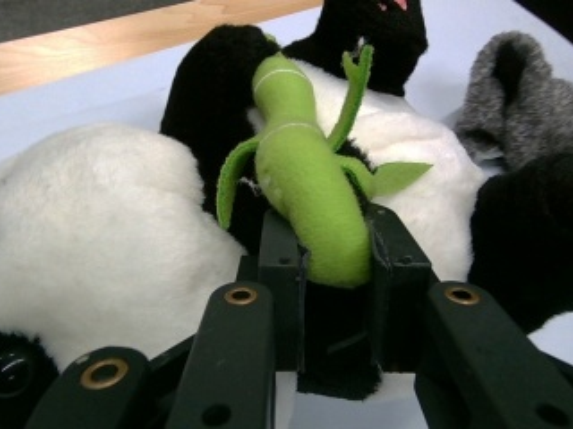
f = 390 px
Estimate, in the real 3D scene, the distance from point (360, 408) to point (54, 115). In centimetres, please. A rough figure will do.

25 cm

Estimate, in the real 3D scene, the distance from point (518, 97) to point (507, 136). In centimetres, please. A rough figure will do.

3 cm

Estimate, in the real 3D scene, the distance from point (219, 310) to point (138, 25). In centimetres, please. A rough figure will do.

34 cm

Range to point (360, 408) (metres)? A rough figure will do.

0.19 m

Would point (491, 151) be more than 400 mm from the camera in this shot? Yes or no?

no

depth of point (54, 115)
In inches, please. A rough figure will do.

10 in

